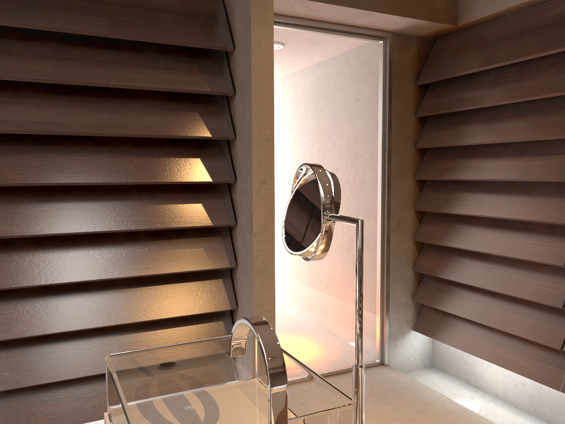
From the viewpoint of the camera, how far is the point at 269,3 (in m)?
1.98

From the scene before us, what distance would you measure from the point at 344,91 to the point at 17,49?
1.65 metres

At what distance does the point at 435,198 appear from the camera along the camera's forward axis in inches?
114

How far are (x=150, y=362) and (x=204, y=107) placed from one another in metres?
1.35

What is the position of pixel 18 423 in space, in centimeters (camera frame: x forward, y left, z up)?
(185, 100, -80)

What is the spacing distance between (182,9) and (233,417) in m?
1.72

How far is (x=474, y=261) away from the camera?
2.68m

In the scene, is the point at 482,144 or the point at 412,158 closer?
the point at 482,144

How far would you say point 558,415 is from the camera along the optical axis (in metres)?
2.40

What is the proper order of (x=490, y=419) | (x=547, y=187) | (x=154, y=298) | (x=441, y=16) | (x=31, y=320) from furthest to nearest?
(x=441, y=16), (x=490, y=419), (x=547, y=187), (x=154, y=298), (x=31, y=320)

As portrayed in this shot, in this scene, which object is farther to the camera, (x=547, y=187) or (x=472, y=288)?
(x=472, y=288)

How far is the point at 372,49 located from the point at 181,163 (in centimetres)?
143

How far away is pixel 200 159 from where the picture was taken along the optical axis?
6.97 feet

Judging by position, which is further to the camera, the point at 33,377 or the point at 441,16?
the point at 441,16

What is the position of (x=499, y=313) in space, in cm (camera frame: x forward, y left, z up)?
(252, -112, -52)

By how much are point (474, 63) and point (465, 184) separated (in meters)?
0.65

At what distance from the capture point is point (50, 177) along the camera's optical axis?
1.83m

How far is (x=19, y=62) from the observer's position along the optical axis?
1.78m

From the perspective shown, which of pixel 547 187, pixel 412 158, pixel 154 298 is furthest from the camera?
pixel 412 158

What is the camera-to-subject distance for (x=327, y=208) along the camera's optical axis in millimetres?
833

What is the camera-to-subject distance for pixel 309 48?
2665 millimetres

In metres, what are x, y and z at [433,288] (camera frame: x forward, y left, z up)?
(2.96, -0.92, -0.46)

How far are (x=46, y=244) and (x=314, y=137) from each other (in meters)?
1.47
